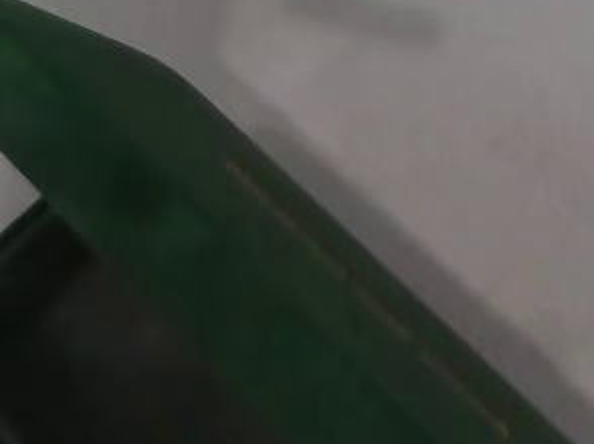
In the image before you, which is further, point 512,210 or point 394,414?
point 512,210

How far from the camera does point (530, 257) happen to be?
0.249 meters

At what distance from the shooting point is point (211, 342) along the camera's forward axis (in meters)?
0.187

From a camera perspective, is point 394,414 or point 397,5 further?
point 397,5

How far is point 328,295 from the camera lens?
0.636 feet

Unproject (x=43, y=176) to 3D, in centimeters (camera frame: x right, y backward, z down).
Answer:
(-4.2, -20.8, -0.8)

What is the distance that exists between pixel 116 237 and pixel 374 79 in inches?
3.69

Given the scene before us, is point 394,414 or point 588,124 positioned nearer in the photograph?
point 394,414

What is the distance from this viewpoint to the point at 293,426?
0.179 meters

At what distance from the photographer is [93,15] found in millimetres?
299

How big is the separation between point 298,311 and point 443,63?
10.4cm

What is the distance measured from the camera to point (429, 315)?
226 millimetres

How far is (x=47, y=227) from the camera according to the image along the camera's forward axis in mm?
282

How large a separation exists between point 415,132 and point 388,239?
25 mm

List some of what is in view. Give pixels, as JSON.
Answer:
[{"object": "green glasses case", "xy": [245, 382]}]

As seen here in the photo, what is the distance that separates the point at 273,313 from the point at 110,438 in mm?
89

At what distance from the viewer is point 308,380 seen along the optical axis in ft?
0.592

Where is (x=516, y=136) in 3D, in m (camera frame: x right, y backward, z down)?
(0.047, -0.260, -0.018)
